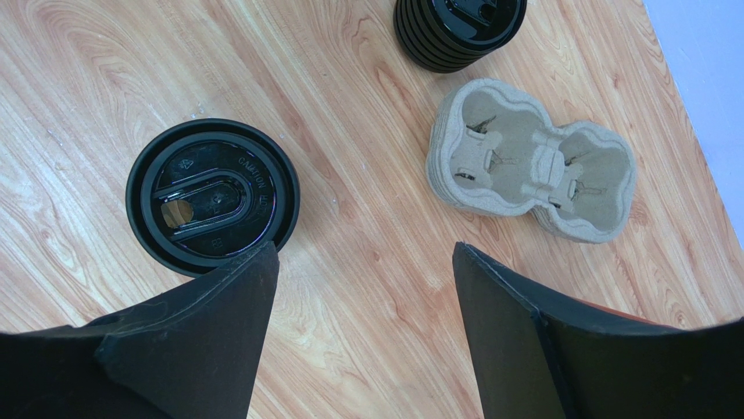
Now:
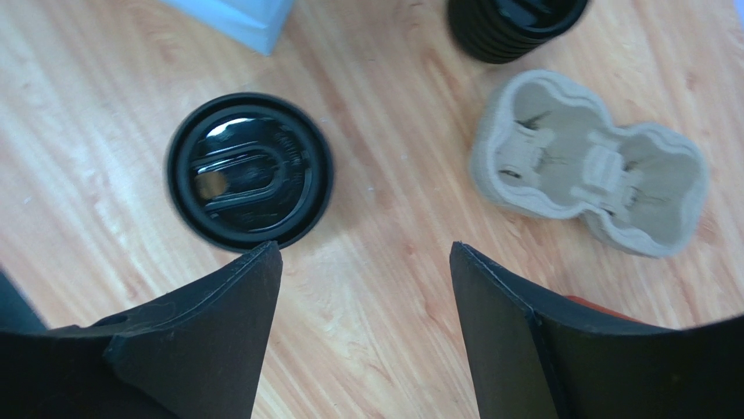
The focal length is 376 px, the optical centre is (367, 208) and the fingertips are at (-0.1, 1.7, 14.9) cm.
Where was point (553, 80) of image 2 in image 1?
[497, 88]
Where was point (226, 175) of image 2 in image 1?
[192, 203]
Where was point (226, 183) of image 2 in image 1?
[192, 211]
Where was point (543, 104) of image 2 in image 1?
[489, 110]
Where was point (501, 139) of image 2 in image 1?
[455, 145]
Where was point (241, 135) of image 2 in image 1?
[204, 162]
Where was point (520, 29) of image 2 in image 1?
[463, 42]
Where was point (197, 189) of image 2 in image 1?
[163, 219]
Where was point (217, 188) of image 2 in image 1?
[183, 216]
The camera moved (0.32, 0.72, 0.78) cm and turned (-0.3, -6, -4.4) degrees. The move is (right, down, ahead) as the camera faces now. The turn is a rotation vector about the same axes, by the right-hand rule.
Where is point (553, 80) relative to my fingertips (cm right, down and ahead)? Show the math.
In image 1: (497, 88)
Lens distortion: small
Corrected for the turn = (497, 88) rotated by (0.3, 6, 4.4) degrees = (553, 93)
Disparity in y = 93 - 80 = 13 px
Pixels from centre = 93 - 208 = -115 px
Depth = (focal length * move down - pixels from centre * move ahead) / disparity = (376 * 0.72 - (-115) * 0.78) / 13 = (270.72 - (-89.7)) / 13 = 360.42 / 13 = 27.7 cm
Right of the camera ~ 13.8 cm
Down from the camera ~ -9.5 cm
From the fingertips = (right, down, depth) - fingertips = (13.8, -9.5, 27.7) - (-0.1, 1.7, 14.9) = (13.9, -11.2, 12.8) cm
Would closing now pinch that exact spot? no
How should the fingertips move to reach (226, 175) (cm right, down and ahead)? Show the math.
In image 1: (192, 203)
Lens distortion: small
Corrected for the turn = (192, 203) rotated by (0.3, 6, 4.4) degrees = (239, 190)
Disparity in y = 190 - 175 = 15 px
Pixels from centre = 190 - 208 = -18 px
Depth = (focal length * move down - pixels from centre * move ahead) / disparity = (376 * 0.72 - (-18) * 0.78) / 15 = (270.72 - (-14.04)) / 15 = 284.76 / 15 = 19.0 cm
Right of the camera = (x - centre x) * depth / focal length = (226 - 367) * 19.0 / 376 = -7.1 cm
Down from the camera = (y - centre y) * depth / focal length = (175 - 208) * 19.0 / 376 = -1.7 cm
From the fingertips = (right, down, depth) - fingertips = (-7.1, -1.7, 19.0) - (-0.1, 1.7, 14.9) = (-7.0, -3.4, 4.1) cm
Would closing now pinch that exact spot? no
